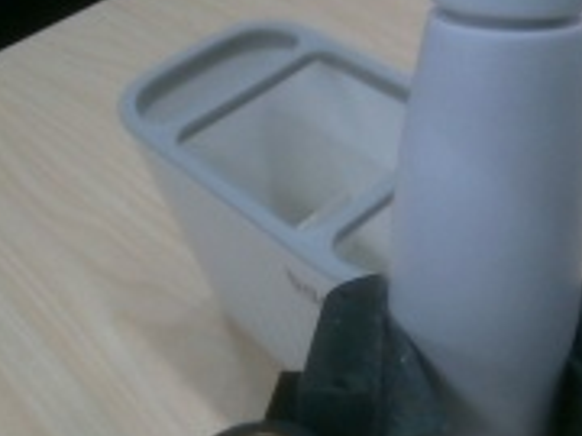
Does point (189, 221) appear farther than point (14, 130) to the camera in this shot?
No

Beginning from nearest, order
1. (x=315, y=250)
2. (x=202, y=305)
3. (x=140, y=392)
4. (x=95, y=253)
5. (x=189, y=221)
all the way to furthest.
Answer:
(x=315, y=250), (x=189, y=221), (x=140, y=392), (x=202, y=305), (x=95, y=253)

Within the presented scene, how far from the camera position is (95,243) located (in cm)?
38.6

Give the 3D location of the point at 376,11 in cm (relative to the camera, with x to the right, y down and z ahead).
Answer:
(6.3, -14.5, 50.6)

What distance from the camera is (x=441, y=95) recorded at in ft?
0.249

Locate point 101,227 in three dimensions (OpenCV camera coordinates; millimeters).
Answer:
(-97, 6, 394)

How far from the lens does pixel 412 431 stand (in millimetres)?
80

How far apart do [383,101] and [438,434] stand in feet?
0.626

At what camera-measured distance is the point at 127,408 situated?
307mm

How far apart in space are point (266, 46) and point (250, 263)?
0.313 feet

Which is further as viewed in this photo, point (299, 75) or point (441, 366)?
point (299, 75)

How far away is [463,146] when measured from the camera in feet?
0.246

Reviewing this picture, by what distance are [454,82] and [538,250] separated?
0.021m

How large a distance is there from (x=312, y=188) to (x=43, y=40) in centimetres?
31.3

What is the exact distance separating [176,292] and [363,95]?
0.143 meters

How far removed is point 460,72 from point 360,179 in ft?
0.761

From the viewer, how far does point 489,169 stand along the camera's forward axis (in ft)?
0.244

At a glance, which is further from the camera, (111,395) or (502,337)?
(111,395)

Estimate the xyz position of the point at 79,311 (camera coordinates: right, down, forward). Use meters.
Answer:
(-0.099, 0.046, 0.353)

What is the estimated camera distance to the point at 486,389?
8.3 cm

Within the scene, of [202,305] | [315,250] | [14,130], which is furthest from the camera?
[14,130]

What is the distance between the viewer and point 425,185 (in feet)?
0.261

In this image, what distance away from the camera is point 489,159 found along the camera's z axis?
2.92 inches
